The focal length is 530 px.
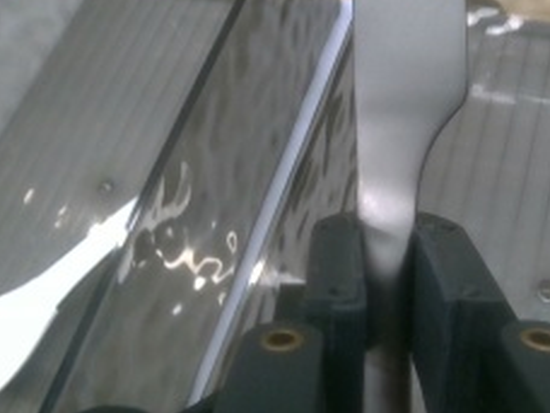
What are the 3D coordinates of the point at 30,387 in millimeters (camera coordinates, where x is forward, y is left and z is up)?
(218, 96, -72)

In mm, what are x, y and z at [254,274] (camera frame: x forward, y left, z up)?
(214, 8, -27)

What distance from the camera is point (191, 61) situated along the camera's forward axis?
0.893 feet

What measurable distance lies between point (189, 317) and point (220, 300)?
0.071 feet

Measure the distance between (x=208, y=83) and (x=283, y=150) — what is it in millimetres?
71

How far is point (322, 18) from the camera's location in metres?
0.242

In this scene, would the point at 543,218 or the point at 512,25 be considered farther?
the point at 512,25

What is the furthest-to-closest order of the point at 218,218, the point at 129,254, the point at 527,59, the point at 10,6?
the point at 10,6, the point at 527,59, the point at 218,218, the point at 129,254

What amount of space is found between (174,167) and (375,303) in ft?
0.304

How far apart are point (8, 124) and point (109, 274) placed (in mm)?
177

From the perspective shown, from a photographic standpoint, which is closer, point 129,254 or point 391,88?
point 391,88

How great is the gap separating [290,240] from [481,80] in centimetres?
11.0

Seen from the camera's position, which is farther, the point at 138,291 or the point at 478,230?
the point at 478,230

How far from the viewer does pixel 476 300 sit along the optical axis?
0.213 feet

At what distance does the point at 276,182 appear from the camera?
8.99 inches

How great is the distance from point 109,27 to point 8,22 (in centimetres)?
4.7

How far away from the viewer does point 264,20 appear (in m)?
0.191

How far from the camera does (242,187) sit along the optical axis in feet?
0.667

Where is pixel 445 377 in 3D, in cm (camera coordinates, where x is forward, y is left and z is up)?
(6.8, -2.3, -2.3)

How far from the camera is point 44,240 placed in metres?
0.248

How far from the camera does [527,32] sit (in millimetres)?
229

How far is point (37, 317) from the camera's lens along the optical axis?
0.216 meters

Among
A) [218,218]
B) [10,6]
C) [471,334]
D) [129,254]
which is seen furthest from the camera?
[10,6]
